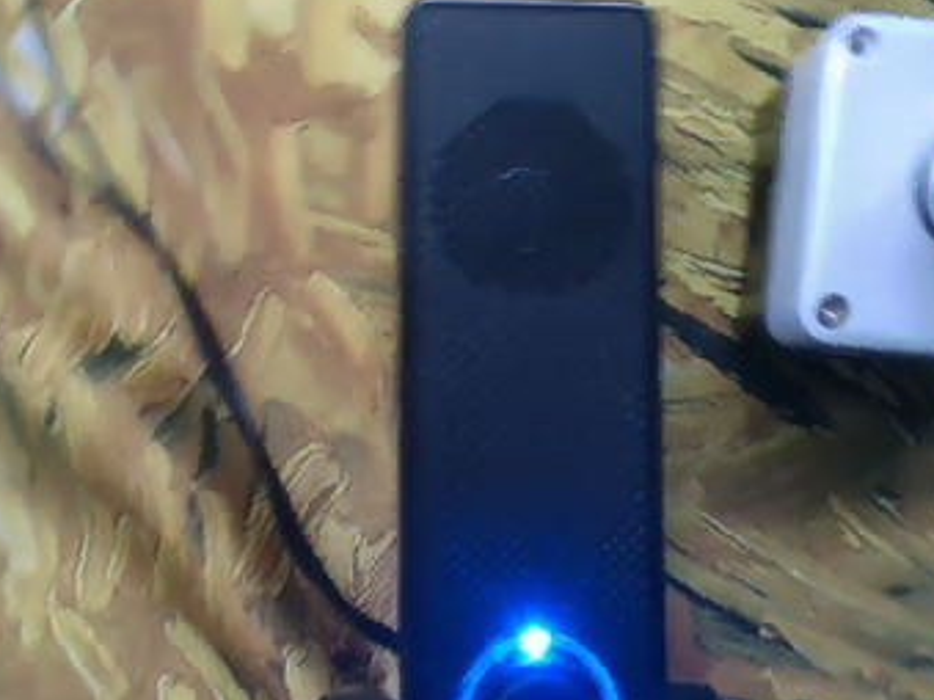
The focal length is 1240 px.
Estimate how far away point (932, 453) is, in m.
0.329
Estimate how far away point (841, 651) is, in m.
0.327
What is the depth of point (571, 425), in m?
0.272
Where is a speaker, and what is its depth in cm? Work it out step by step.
Pixel: (533, 447)
Opposite edges: (402, 372), (658, 368)
Apparent size = √((658 - 402)² + (372 - 368)²) = 256 px
Physical size ≈ 5.6 cm
Distance = focal length · physical size / apparent size = 1240 · 5.6 / 256 = 27.1 cm
